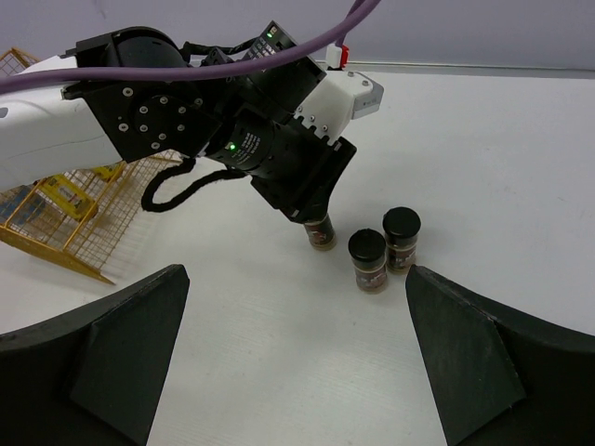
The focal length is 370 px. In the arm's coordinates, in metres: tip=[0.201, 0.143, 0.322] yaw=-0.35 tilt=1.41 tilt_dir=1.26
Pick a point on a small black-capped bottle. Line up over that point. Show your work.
Small black-capped bottle: pixel (366, 243)
Where the gripper would land: (361, 384)
Gap right in the picture ≈ 0.025 m
Gap up in the picture ≈ 0.127 m
Picture right, in the arm's axes = (cos(yaw), sin(yaw)) = (cos(-0.35), sin(-0.35)) = (0.939, -0.343)
Picture up, in the arm's axes = (-sin(yaw), cos(yaw)) = (0.343, 0.939)
Move = gap right · picture right + gap up · picture up = 0.025 · (0.939, -0.343) + 0.127 · (0.343, 0.939) = (0.067, 0.111) m
Goal = tip + move = (0.201, 0.143) + (0.067, 0.111) = (0.268, 0.254) m
Length of the move = √(0.067² + 0.111²) = 0.130 m
Lined up before moving (within 0.02 m)? 0.130 ≥ 0.02, so no
